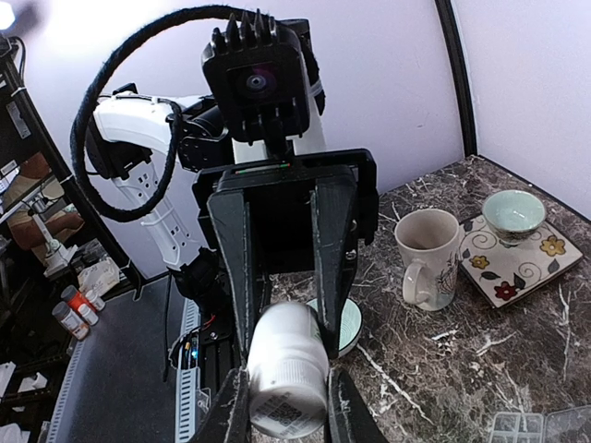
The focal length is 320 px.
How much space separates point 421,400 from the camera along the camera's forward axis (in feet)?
1.117

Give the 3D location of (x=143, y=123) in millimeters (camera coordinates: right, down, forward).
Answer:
(-161, -111, 318)

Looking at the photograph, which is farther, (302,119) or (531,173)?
(531,173)

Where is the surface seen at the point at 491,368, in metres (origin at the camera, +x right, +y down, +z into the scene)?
(0.272, 0.194, 0.329)

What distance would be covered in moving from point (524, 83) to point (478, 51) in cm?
15.4

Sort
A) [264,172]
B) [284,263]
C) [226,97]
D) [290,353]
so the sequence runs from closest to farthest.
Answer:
[290,353] → [226,97] → [264,172] → [284,263]

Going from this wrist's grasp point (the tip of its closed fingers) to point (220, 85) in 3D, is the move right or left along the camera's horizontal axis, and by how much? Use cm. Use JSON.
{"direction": "left", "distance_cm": 2.5}

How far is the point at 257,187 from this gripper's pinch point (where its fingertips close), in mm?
92

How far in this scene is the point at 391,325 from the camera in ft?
1.498

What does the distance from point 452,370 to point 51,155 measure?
2.889 feet

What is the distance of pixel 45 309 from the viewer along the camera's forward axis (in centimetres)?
242.8

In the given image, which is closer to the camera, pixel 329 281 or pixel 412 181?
pixel 329 281

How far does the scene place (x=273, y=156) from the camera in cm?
16.8

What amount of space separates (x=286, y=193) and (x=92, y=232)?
2.436 ft

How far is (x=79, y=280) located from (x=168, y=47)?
0.729 m

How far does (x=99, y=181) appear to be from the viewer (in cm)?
65.6

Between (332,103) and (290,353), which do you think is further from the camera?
(332,103)

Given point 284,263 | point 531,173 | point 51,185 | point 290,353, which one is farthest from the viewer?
point 51,185

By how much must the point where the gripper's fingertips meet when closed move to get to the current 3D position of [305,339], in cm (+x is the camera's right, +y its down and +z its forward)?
(0.6, -1.3, 0.8)

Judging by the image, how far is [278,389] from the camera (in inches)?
3.14

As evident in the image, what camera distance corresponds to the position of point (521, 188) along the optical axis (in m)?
0.571

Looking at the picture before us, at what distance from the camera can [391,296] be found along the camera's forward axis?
1.650 ft

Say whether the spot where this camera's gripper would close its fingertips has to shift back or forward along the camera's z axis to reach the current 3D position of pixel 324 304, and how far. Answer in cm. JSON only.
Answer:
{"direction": "forward", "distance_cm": 2.7}

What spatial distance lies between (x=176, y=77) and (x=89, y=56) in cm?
20.9

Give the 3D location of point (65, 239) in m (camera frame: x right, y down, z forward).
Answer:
(-1.036, 0.080, 1.228)

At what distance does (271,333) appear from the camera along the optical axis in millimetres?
103

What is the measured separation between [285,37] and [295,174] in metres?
0.071
